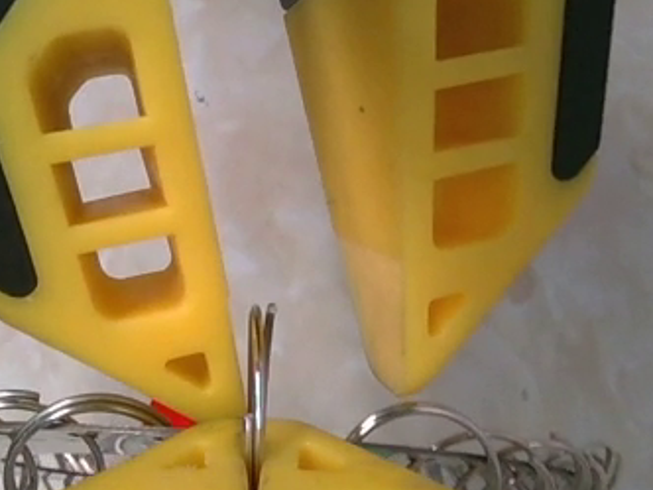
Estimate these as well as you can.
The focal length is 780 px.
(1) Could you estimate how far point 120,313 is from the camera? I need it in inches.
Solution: About 3.5 inches.
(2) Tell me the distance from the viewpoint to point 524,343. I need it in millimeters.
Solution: It's roughly 291 millimeters from the lens.
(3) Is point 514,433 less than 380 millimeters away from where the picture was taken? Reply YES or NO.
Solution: YES.
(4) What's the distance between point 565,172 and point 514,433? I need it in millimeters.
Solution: That's roughly 200 millimeters.
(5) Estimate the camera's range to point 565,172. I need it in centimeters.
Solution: Looks like 9.7 centimeters.
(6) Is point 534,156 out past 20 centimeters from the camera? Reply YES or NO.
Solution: NO.
